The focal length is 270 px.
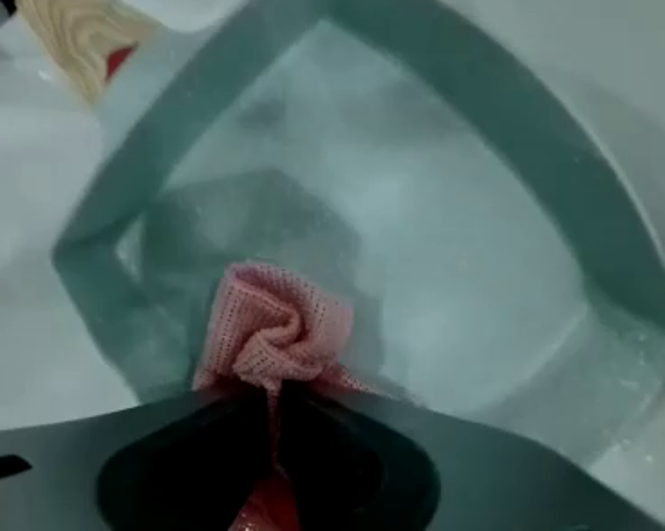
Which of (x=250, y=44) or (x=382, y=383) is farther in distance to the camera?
(x=382, y=383)

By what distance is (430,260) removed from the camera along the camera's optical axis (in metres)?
0.107

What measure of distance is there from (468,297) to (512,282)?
0.020 m

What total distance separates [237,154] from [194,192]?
0.99 inches

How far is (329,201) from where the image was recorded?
0.343ft

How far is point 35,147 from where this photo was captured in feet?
0.338

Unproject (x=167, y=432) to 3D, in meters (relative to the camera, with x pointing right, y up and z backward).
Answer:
(-0.041, -0.045, -0.058)

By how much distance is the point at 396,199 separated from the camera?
104mm

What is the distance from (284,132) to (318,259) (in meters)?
0.053

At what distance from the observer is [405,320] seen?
0.111 meters

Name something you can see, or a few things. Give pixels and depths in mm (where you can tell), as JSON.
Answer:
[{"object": "pan", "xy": [425, 203], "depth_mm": 104}, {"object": "crumpled pink mesh scrubber", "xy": [273, 327]}]

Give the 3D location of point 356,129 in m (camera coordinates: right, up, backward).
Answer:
(0.011, 0.053, -0.101)

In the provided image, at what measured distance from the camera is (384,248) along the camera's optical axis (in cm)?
10.7

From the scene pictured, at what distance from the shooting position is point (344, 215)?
0.105 meters

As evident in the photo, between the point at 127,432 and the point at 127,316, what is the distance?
5.9 cm

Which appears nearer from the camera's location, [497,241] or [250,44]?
[250,44]

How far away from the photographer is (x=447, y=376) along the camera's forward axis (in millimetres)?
113
